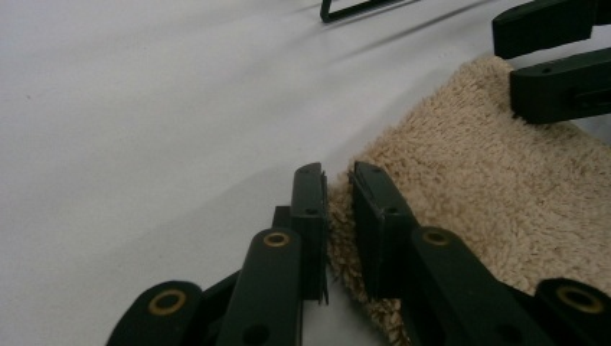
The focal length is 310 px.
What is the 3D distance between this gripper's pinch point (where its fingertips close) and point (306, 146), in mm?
23

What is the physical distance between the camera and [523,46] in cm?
15.8

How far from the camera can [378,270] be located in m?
0.072

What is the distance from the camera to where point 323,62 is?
149mm

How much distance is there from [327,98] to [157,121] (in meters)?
0.070

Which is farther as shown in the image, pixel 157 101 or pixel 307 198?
pixel 157 101

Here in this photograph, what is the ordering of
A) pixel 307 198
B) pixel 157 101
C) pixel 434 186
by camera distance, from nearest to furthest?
pixel 307 198 < pixel 434 186 < pixel 157 101

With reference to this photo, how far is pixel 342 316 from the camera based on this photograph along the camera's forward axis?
3.66 inches

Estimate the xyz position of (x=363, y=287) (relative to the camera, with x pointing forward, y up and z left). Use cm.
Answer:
(8.4, -3.1, -1.6)

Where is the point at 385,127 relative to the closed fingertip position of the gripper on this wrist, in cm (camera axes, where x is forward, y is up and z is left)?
(2.4, 2.6, -2.5)

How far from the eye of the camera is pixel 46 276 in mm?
87

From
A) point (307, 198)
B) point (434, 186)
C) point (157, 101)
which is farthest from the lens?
point (157, 101)

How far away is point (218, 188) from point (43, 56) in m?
0.088

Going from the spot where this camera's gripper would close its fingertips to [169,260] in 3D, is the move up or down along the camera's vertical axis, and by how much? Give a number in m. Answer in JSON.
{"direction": "down", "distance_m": 0.020}

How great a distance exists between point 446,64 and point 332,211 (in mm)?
123

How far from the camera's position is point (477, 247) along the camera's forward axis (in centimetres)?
9.1

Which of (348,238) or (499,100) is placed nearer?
(348,238)

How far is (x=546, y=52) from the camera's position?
0.623ft

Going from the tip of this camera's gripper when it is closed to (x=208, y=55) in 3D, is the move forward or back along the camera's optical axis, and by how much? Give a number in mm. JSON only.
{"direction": "forward", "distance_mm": 25}

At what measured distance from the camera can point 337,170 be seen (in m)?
0.120

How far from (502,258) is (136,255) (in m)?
0.108

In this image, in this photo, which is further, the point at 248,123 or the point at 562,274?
the point at 248,123

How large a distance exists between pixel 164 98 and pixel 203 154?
3.0 centimetres

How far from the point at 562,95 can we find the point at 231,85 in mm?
120

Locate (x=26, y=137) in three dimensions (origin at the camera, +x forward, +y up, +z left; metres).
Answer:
(0.104, 0.012, 0.093)

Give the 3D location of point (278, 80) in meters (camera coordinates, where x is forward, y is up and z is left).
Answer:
(0.138, 0.041, 0.011)

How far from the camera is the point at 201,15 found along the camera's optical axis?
0.148 metres
